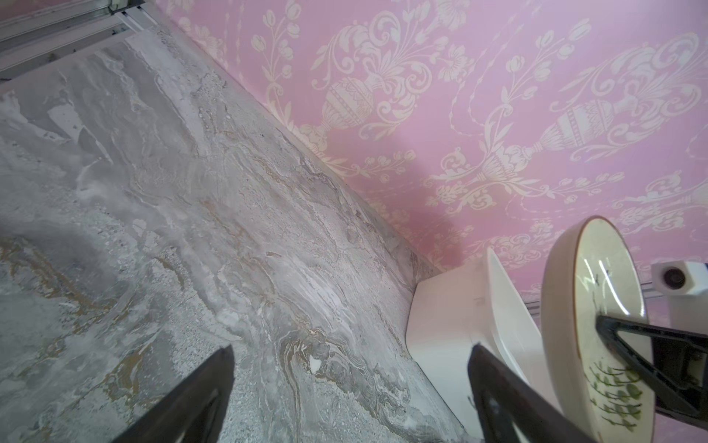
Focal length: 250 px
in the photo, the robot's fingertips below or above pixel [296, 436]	Above
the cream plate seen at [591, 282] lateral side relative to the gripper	Right
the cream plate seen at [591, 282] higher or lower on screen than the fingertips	Higher
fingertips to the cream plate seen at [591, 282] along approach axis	12 cm
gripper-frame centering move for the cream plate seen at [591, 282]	23 cm right; 7 cm down
